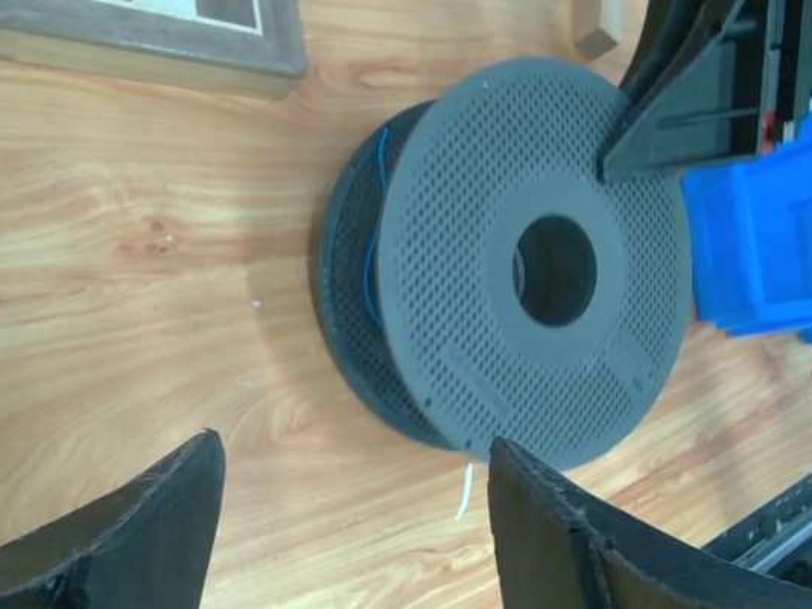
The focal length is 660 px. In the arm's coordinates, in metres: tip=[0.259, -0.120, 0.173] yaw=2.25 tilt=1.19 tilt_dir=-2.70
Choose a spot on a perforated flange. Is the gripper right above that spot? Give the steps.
Perforated flange: at (534, 315)
Where the gripper would land: (160, 483)
Offset right in the picture ≈ 0.170 m
Offset up in the picture ≈ 0.091 m
Picture right, in the arm's axes = (cos(yaw), sin(yaw)) = (cos(2.25), sin(2.25)) = (-0.628, 0.778)
Picture up, in the arm's axes = (-sin(yaw), cos(yaw)) = (-0.778, -0.628)
Move = offset right × picture right + offset up × picture up = 0.170 × (-0.628, 0.778) + 0.091 × (-0.778, -0.628) = (-0.178, 0.075) m
Goal = tip + move = (0.259, -0.120) + (-0.178, 0.075) = (0.081, -0.045) m
Distance to move = √((-0.178)² + 0.075²) = 0.193 m
Lined up (within 0.02 m)? 0.193 ≥ 0.02, so no
